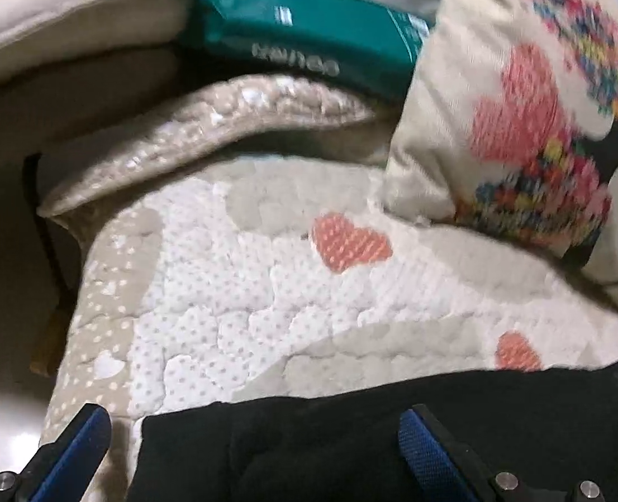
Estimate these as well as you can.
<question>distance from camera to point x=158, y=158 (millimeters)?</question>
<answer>172 mm from the camera.</answer>
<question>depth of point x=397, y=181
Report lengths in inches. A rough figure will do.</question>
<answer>Approximately 8 in.</answer>
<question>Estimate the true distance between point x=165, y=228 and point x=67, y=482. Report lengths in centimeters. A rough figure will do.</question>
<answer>~12 cm</answer>
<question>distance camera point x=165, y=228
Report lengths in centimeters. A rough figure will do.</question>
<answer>Close to 15 cm.</answer>
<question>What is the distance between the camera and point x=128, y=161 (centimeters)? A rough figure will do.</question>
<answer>Around 17 cm.</answer>
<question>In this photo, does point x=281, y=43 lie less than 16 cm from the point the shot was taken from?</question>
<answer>No</answer>
